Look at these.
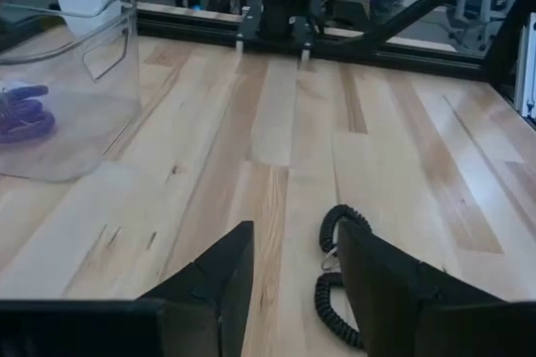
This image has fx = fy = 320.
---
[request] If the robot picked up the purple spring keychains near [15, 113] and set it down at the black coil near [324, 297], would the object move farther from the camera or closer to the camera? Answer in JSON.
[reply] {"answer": "closer"}
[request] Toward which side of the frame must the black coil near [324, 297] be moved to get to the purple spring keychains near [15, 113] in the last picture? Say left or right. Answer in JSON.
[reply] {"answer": "left"}
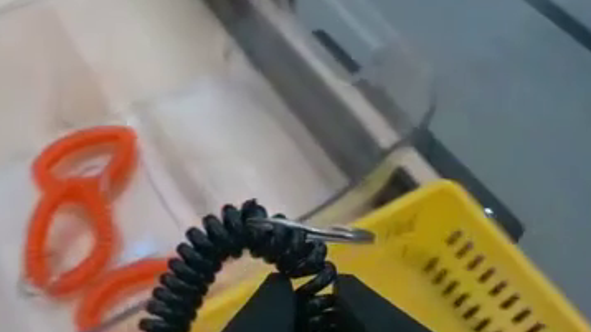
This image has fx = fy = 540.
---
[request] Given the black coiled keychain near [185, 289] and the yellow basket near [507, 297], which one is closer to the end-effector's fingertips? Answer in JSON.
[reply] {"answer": "black coiled keychain"}
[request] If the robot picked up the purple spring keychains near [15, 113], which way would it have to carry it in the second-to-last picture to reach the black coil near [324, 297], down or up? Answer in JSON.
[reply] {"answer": "down"}
